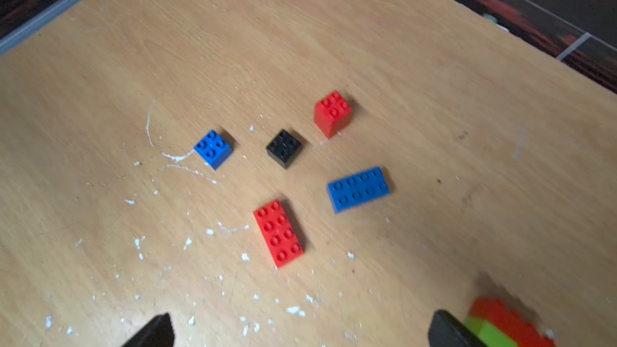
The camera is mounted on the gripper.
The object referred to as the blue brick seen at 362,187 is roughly 0.064 m long.
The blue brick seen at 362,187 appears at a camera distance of 0.299 m.
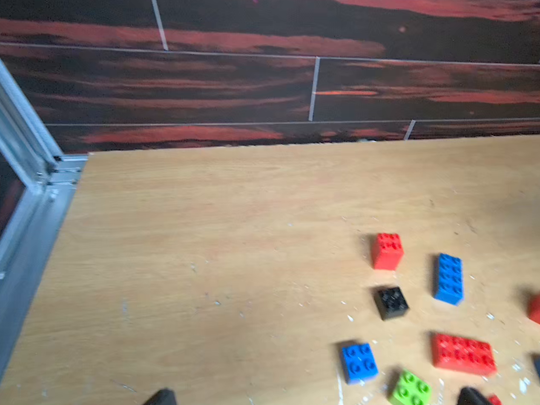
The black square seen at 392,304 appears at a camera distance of 0.351 m.
